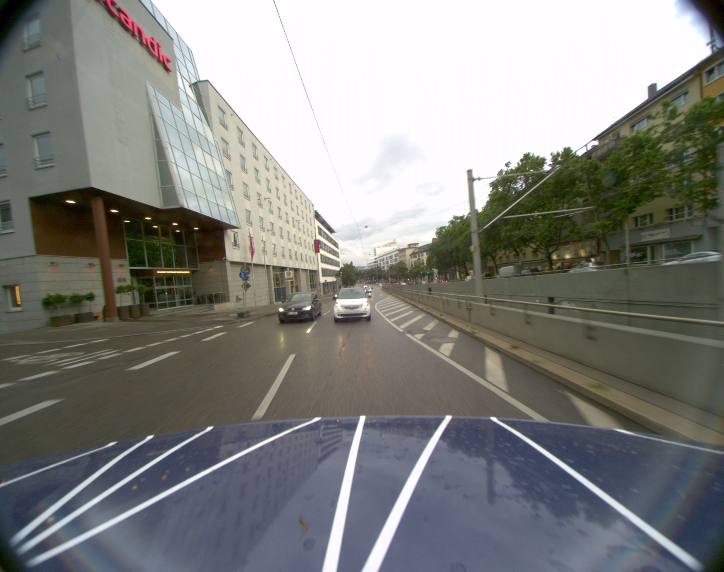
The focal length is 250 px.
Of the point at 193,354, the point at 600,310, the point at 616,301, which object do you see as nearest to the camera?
the point at 193,354

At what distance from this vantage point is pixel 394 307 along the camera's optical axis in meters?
18.5

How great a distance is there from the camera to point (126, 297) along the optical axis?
646 inches

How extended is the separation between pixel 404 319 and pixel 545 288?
37.6 feet

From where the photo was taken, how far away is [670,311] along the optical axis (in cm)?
991

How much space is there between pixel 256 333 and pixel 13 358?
6466mm

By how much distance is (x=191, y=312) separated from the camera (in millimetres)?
17894

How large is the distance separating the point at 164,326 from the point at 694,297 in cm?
2159

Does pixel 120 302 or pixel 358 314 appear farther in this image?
pixel 120 302

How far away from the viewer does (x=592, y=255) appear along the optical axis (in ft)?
122

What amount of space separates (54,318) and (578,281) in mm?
27695

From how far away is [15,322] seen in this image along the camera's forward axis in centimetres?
1305

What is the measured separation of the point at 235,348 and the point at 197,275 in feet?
60.7

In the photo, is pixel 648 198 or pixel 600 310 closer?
pixel 600 310

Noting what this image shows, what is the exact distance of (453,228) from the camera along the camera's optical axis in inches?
2753

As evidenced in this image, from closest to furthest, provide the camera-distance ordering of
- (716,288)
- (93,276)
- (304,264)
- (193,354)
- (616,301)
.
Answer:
(193,354), (716,288), (616,301), (93,276), (304,264)

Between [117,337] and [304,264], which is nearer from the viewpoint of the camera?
[117,337]

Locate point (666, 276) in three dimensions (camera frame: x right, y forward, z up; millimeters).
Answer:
(11871, 9962, 485)

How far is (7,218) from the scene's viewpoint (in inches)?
522

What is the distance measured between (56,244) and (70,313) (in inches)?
145

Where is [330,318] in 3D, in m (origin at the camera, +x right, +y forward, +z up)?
(-1.79, 14.03, -1.62)

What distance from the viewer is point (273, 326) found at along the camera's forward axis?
1180cm

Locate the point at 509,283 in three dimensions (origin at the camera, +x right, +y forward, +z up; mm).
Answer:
(12474, 21692, 437)
